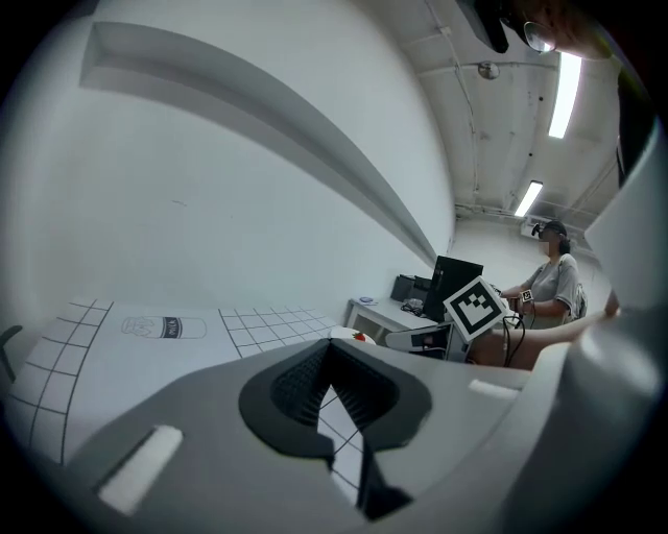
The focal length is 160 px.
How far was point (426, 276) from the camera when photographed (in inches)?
99.78

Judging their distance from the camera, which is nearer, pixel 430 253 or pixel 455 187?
pixel 430 253

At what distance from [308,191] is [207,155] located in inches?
16.14

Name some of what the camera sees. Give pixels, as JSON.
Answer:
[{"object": "seated person", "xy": [552, 285]}]

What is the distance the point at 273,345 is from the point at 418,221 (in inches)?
54.77

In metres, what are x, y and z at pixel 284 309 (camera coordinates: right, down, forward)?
(-0.182, 0.171, 0.577)

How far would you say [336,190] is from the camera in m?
0.76

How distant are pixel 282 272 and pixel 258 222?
229 millimetres

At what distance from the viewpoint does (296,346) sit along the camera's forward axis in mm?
95

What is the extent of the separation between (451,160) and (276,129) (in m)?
2.95

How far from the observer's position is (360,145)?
0.59 metres

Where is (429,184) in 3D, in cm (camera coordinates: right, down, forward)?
(98.9, -82.1, 134.6)

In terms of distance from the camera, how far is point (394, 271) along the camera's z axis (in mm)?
1473

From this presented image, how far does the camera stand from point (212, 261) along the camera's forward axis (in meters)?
0.45

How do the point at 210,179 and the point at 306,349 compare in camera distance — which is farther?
the point at 210,179

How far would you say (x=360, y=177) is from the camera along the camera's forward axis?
2.714 ft

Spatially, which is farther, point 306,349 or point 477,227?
point 477,227

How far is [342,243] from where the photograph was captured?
34.47 inches
